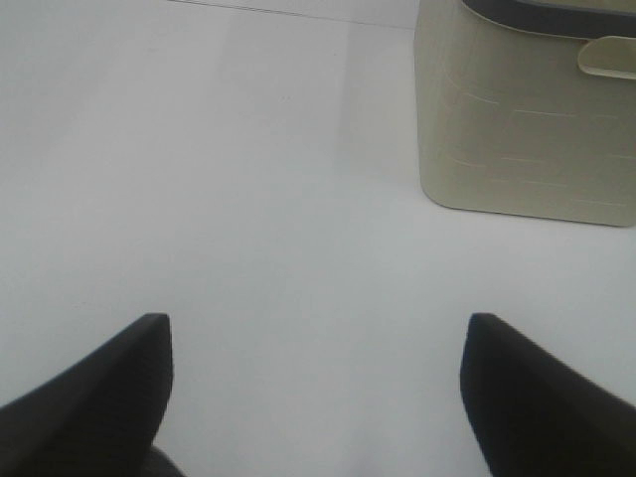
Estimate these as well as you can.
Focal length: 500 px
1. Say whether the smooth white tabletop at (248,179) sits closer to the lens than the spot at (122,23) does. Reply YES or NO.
YES.
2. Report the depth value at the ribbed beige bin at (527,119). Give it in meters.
0.379 metres.
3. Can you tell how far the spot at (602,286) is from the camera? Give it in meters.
0.434 metres.
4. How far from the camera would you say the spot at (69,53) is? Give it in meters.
0.616 metres.
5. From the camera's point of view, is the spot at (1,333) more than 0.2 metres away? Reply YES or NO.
YES.
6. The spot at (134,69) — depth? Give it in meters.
0.602 metres.
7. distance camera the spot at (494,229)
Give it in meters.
0.471 metres.
